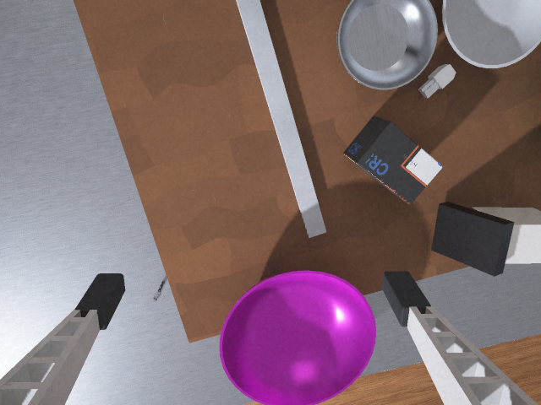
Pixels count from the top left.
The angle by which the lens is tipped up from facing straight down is 19°.
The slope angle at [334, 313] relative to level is 33°.
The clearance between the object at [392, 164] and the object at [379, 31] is 2.7 cm.
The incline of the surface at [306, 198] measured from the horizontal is 0°.
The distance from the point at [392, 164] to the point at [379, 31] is 12.6 cm.
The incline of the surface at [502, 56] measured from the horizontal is 49°.
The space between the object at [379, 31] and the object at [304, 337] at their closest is 18.1 cm.
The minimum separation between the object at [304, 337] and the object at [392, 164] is 9.7 cm.
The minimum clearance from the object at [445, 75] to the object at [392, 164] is 4.5 cm.
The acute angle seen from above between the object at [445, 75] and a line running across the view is 43°.
